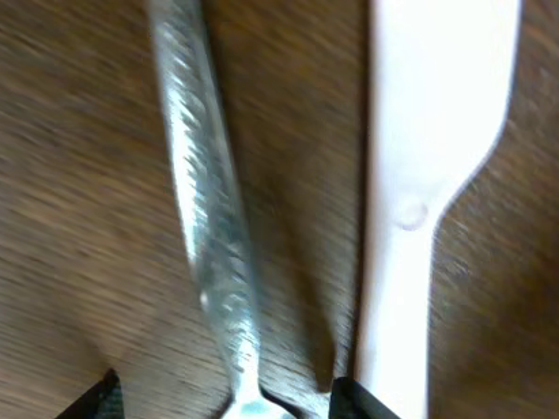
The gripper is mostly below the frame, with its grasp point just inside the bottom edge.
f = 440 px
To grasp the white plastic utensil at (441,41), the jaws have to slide right.
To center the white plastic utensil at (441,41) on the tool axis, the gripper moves 3.4 cm right and 7.1 cm up.
